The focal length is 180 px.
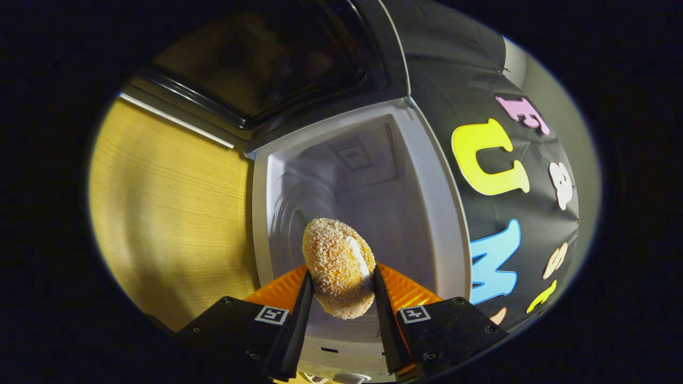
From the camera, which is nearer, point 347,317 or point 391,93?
point 347,317

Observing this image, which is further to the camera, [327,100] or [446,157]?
[446,157]

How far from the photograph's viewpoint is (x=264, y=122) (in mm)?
164

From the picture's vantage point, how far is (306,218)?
250 mm

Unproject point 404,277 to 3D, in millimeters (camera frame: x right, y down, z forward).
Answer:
(46, 68, 106)

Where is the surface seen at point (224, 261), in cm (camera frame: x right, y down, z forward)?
(-14.4, 9.2, 15.7)

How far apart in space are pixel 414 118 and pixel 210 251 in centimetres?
27.8

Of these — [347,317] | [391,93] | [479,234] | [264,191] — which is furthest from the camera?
[479,234]

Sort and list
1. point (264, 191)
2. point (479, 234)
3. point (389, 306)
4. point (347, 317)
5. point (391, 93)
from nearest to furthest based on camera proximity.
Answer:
point (389, 306), point (347, 317), point (391, 93), point (264, 191), point (479, 234)

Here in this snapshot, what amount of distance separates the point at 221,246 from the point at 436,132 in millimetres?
652

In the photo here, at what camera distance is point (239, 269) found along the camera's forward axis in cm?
17.3

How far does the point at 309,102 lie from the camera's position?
0.150 metres

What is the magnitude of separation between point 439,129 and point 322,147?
1.581ft

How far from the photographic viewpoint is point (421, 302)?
72 millimetres

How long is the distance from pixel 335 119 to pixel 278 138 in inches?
3.08

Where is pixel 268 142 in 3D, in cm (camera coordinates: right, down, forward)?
(-9.7, -7.9, 19.9)

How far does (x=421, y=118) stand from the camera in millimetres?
142

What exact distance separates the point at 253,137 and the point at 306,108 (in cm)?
8.1

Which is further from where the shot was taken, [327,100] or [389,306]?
[327,100]

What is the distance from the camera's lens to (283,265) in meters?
0.187

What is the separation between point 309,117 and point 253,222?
0.162 metres

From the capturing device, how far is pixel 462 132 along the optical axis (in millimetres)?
442

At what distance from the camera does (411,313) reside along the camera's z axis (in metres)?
0.059
